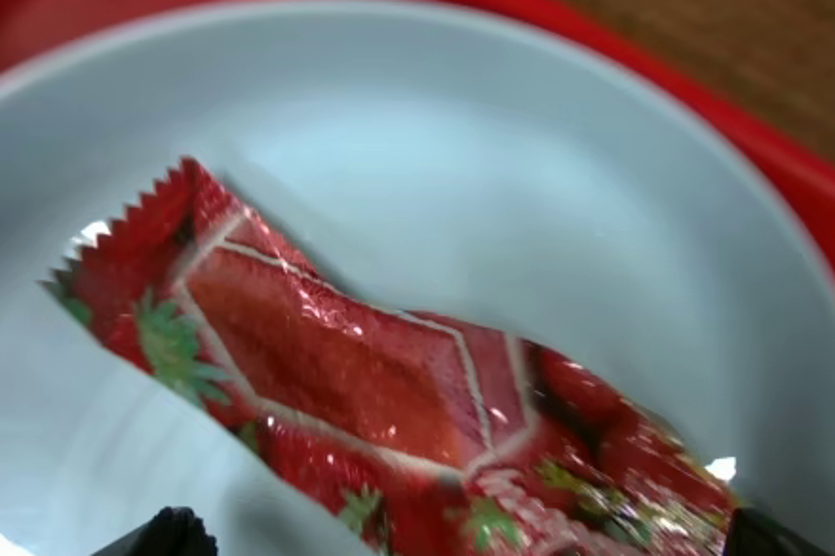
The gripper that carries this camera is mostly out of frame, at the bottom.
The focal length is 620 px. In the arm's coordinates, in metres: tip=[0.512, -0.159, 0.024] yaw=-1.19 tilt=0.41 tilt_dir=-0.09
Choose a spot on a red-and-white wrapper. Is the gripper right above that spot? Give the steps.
Red-and-white wrapper: at (529, 499)
Where the gripper would land: (448, 507)
Error right in the image ≈ 0.014 m
Error up in the image ≈ 0.001 m
Image right, in the arm's axes = (cos(yaw), sin(yaw)) = (cos(-1.19), sin(-1.19)) = (0.372, -0.928)
Image up, in the arm's axes = (-sin(yaw), cos(yaw)) = (0.928, 0.372)
Move = error right × image right + error up × image up = 0.014 × (0.372, -0.928) + 0.001 × (0.928, 0.372) = (0.006, -0.013) m
Goal = tip + move = (0.512, -0.159) + (0.006, -0.013) = (0.518, -0.172) m
Length of the move = √(0.006² + (-0.013)²) = 0.014 m
Lined up (within 0.02 m)? 0.014 < 0.02, so yes
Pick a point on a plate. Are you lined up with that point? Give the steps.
Plate: at (541, 208)
Where the gripper would land: (448, 507)
Error right in the image ≈ 0.016 m
Error up in the image ≈ 0.053 m
Image right, in the arm's axes = (cos(yaw), sin(yaw)) = (cos(-1.19), sin(-1.19)) = (0.372, -0.928)
Image up, in the arm's axes = (-sin(yaw), cos(yaw)) = (0.928, 0.372)
Move = error right × image right + error up × image up = 0.016 × (0.372, -0.928) + 0.053 × (0.928, 0.372) = (0.055, 0.005) m
Goal = tip + move = (0.512, -0.159) + (0.055, 0.005) = (0.567, -0.154) m
Length of the move = √(0.055² + 0.005²) = 0.055 m
Lined up (within 0.02 m)? 0.055 ≥ 0.02, so no
